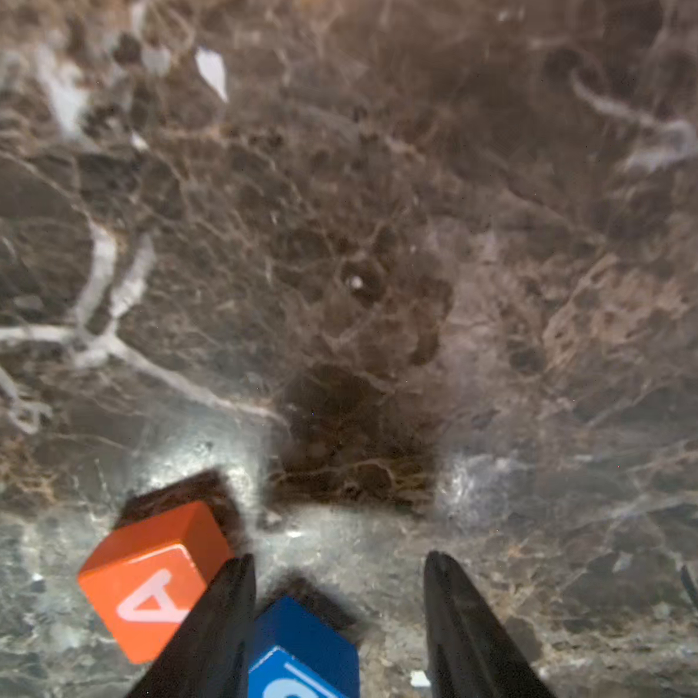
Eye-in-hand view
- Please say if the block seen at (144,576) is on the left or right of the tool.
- Left
